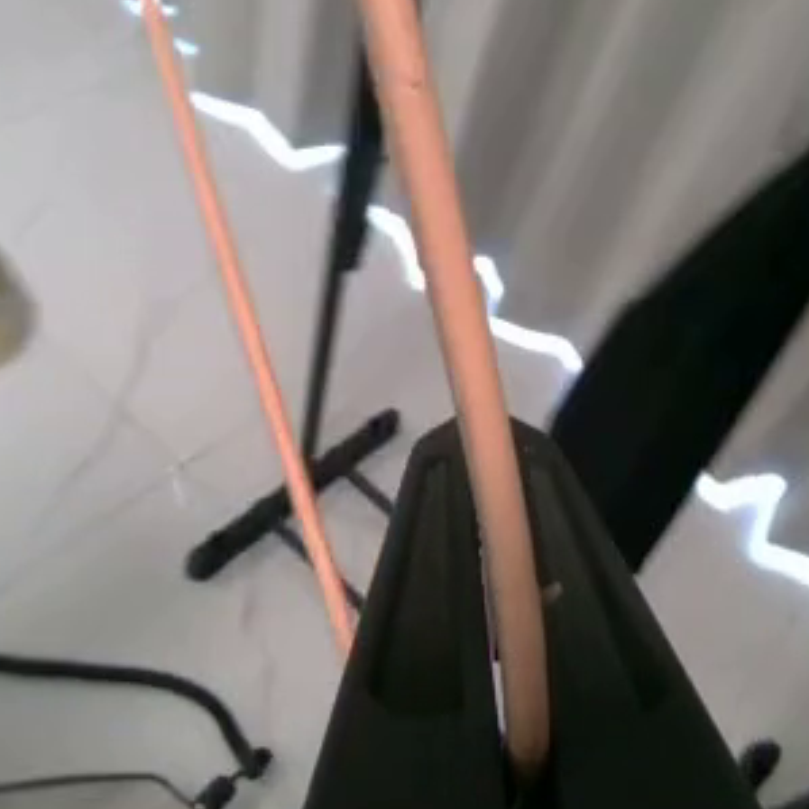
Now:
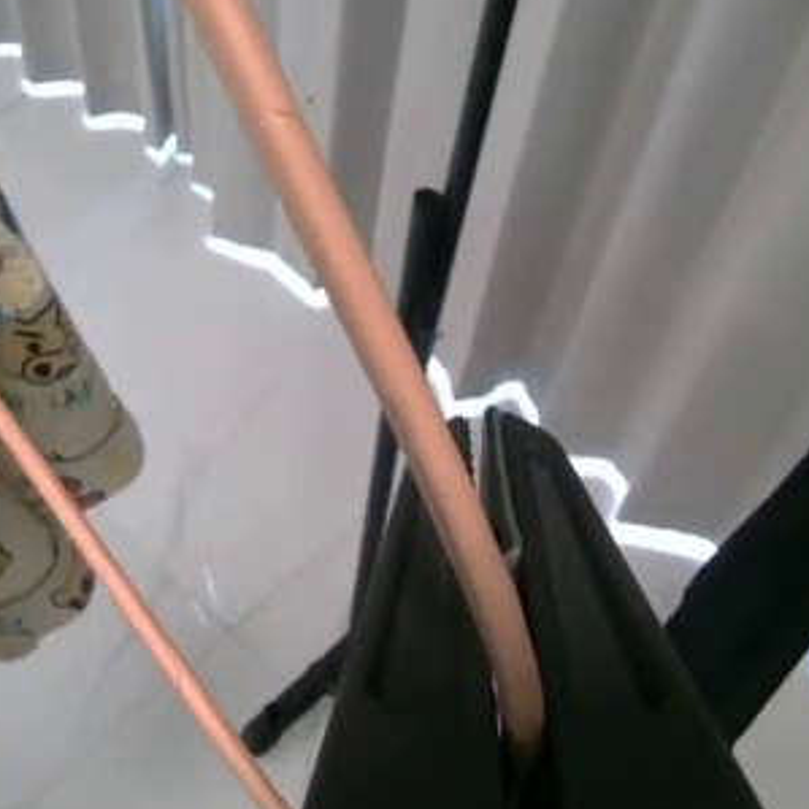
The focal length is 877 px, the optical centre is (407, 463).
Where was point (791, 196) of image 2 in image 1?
[749, 60]
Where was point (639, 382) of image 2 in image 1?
[596, 253]
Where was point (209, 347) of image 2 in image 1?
[180, 199]
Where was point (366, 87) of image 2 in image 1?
out of view
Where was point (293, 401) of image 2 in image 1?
[260, 257]
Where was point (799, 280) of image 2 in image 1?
[752, 149]
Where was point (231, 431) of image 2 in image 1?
[197, 281]
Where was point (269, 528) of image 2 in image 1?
[228, 375]
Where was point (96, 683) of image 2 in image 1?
[51, 504]
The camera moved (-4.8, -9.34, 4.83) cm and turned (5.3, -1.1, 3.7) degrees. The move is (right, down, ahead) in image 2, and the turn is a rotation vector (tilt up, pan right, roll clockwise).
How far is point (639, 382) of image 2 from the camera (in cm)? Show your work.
In image 1: (596, 253)
Lens distortion: small
Without the rotation = (596, 253) rotated by (-5.3, 1.1, -3.7) degrees = (599, 324)
Shift in y = 324 − 382 = -58 px
Pixels from centre = 324 − 463 = -139 px
Depth = (focal length × move down − pixels from centre × move ahead) / shift = (877 × (-9.34) − (-139) × 4.83) / (-58) = (-8191.18 − (-671.37)) / (-58) = -7519.81 / (-58) = 129.7 cm
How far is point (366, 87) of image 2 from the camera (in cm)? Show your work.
In image 1: out of view, so can't triangulate
Estimated depth ≈ 128.3 cm
